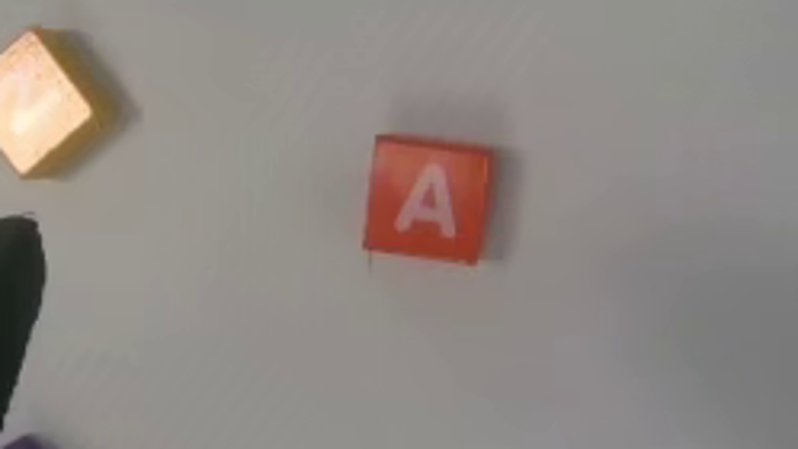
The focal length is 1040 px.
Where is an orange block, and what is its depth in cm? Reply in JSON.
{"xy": [431, 174], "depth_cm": 26.4}
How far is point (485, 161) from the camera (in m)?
0.261
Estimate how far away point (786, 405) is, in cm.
27.2
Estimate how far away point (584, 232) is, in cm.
27.5
